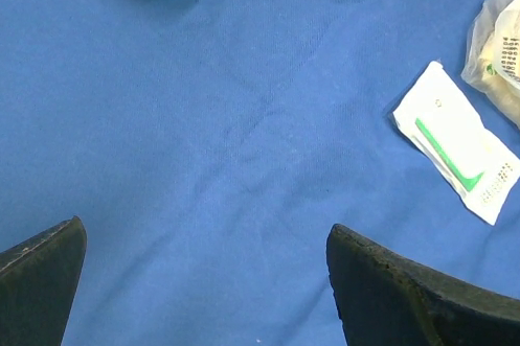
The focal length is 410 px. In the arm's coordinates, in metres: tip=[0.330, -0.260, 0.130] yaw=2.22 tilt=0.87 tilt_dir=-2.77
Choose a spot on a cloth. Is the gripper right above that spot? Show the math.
Cloth: pixel (207, 121)
Where the gripper would land: (153, 204)
Gap right in the image: about 0.035 m
Gap up in the image: about 0.051 m
Image right, in the arm's axes = (cos(yaw), sin(yaw)) = (cos(2.22), sin(2.22)) = (-0.605, 0.797)
Image up, in the arm's axes = (-sin(yaw), cos(yaw)) = (-0.797, -0.605)
Move = gap right * image right + gap up * image up = 0.035 * (-0.605, 0.797) + 0.051 * (-0.797, -0.605) = (-0.062, -0.003) m
New position = tip + move = (0.330, -0.260) + (-0.062, -0.003) = (0.268, -0.263) m
Length of the move = sqrt((-0.062)^2 + (-0.003)^2) = 0.062 m
Lined up (within 0.02 m)? 0.062 >= 0.02, so no
